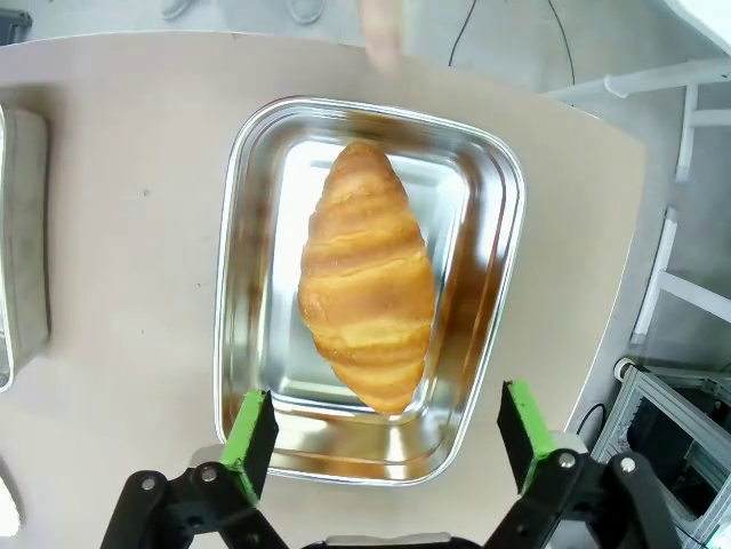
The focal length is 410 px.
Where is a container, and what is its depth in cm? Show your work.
Position in the image: (486, 219)
Edge pixels: (217, 277), (499, 310)
Apparent size = √((499 − 217)² + (310 − 277)²) = 284 px
Real size ≈ 12.7 cm
Distance from the camera = focal length × real size / apparent size = 410 × 12.7 / 284 = 18.3 cm
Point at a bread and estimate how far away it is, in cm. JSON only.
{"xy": [366, 276], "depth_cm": 18.0}
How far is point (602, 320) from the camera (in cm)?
24.8
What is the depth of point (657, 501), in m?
0.072
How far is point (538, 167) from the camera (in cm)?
21.8
